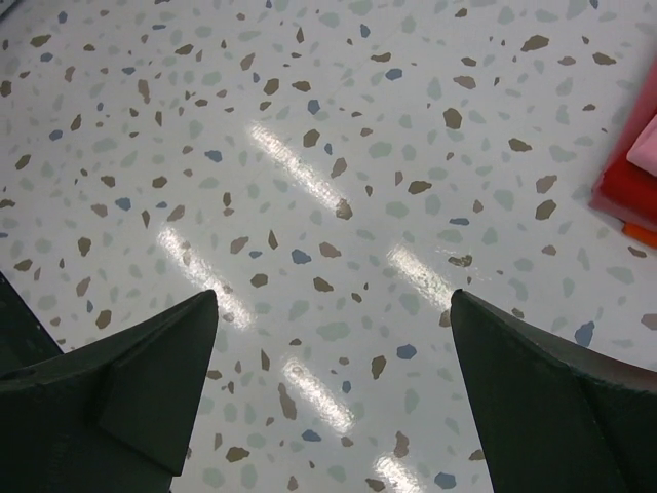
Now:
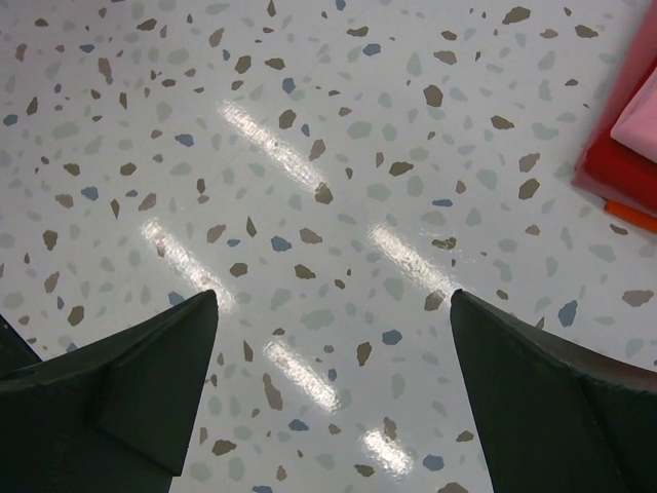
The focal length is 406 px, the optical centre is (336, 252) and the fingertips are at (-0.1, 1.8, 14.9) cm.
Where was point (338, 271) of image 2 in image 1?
[355, 285]
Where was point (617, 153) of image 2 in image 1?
[634, 176]
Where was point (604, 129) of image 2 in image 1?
[621, 153]
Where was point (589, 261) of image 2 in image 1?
[607, 282]
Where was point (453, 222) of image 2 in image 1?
[469, 240]
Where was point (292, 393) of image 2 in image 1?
[306, 403]
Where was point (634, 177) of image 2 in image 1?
[652, 199]
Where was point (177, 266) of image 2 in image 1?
[201, 275]
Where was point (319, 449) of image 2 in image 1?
[331, 461]
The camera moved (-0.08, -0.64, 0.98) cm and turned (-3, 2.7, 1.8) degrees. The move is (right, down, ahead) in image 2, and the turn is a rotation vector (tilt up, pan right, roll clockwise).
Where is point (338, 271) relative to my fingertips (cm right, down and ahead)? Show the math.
Match in image 1: (355, 285)
Lens distortion: small
Corrected for the turn = (355, 285) rotated by (3, -2.7, -1.8) degrees = (337, 263)
Disparity in y = 263 - 271 = -8 px, too small to triangulate
Estimated depth ≈ 33.6 cm
Right of the camera = (x - centre x) · depth / focal length = (338 - 336) · 33.6 / 406 = 0.2 cm
Down from the camera = (y - centre y) · depth / focal length = (271 - 252) · 33.6 / 406 = 1.6 cm
Offset = (right, down, depth) - fingertips = (0.2, 1.6, 33.6) - (-0.1, 1.8, 14.9) = (0.3, -0.2, 18.7) cm
Between the fingers? no
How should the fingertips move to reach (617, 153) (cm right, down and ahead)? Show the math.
Match in image 1: (634, 176)
Lens distortion: small
Corrected for the turn = (634, 176) rotated by (3, -2.7, -1.8) degrees = (606, 148)
Disparity in x = 606 - 617 = -11 px
Pixels from centre = 606 - 336 = 270 px
Depth = (focal length · move right - pixels from centre · move ahead) / disparity = (406 · (-0.08) - 270 · 0.98) / (-11) = (-32.48 - 264.6) / (-11) = -297.08 / (-11) = 27.0 cm
Right of the camera ≈ 19.0 cm
Down from the camera ≈ -6.7 cm
Offset = (right, down, depth) - fingertips = (19.0, -6.7, 27.0) - (-0.1, 1.8, 14.9) = (19.1, -8.5, 12.1) cm
Between the fingers? no
